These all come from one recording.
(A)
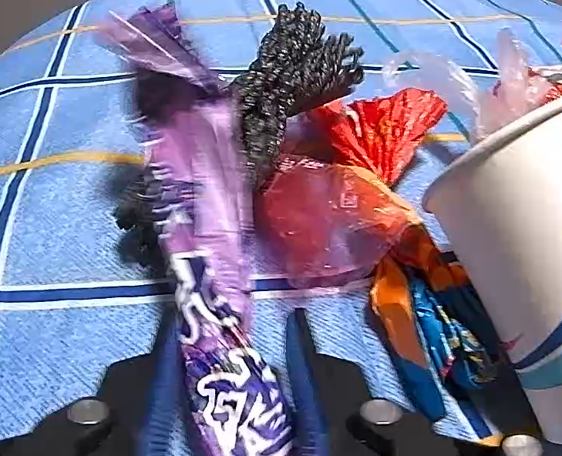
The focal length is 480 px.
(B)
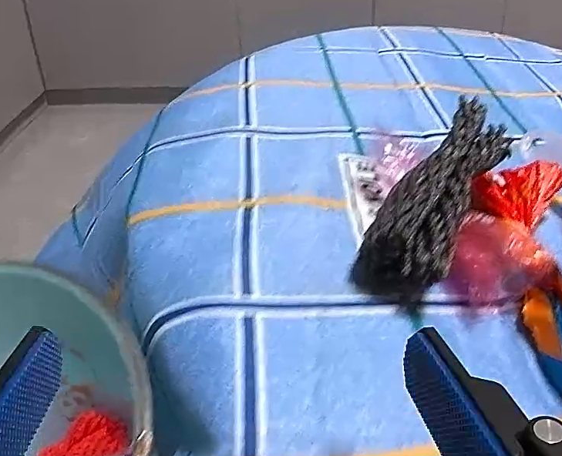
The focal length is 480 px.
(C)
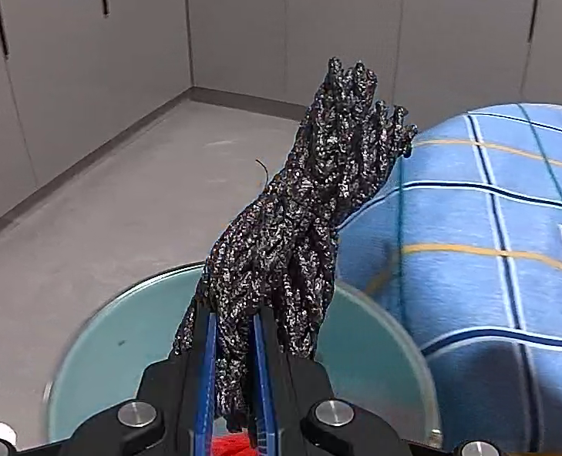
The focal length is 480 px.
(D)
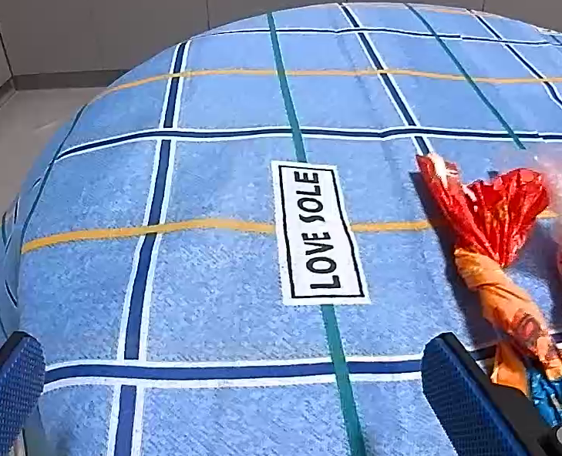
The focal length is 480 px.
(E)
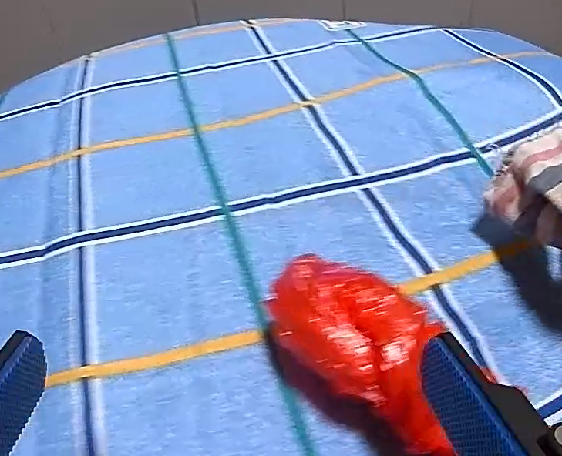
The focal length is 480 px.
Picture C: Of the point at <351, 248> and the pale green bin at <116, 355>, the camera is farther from the point at <351, 248>.
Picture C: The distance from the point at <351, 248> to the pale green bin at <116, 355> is 20.3 centimeters.
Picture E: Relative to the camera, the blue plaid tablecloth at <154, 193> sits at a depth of 25.7 centimeters.
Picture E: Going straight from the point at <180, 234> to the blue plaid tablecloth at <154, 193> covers 3.7 centimeters.
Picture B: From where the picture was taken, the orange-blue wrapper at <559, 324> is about 18.7 centimeters away.
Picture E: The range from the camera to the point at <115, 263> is 22.0 centimeters.
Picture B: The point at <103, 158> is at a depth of 142.9 centimeters.
